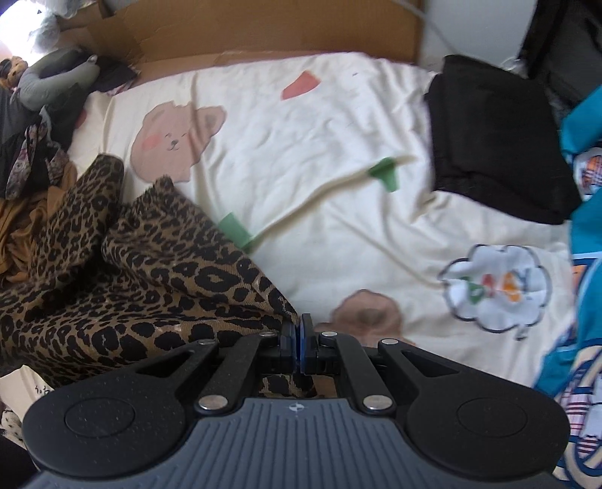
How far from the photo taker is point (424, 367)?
0.251 ft

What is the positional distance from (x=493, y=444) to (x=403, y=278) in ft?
0.914

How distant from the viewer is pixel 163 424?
0.159ft

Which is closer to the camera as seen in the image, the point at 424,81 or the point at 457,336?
the point at 457,336

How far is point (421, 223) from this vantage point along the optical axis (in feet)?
1.039

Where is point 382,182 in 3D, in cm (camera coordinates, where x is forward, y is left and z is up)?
(34.3, -10.9, 9.6)

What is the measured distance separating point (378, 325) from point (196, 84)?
0.554m

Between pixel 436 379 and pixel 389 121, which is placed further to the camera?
pixel 389 121

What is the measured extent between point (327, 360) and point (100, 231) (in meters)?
0.401

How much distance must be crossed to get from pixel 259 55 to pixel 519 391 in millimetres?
673

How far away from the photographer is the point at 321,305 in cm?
31.2

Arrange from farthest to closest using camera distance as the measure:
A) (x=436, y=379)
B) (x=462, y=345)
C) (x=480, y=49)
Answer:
(x=480, y=49) > (x=462, y=345) > (x=436, y=379)

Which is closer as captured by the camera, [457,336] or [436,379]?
[436,379]

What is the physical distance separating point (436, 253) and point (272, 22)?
54.2cm

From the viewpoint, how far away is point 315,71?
0.428 m

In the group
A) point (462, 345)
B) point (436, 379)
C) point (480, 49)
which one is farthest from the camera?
point (480, 49)

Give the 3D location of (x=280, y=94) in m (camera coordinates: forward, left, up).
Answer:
(0.424, 0.032, 0.277)

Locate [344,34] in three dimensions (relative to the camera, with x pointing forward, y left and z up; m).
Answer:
(0.412, -0.088, 0.432)

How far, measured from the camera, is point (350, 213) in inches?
13.28

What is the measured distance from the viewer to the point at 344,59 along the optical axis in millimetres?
415

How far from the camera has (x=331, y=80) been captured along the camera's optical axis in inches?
16.36

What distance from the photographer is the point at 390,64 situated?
0.395m

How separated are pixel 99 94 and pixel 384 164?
2.310 feet
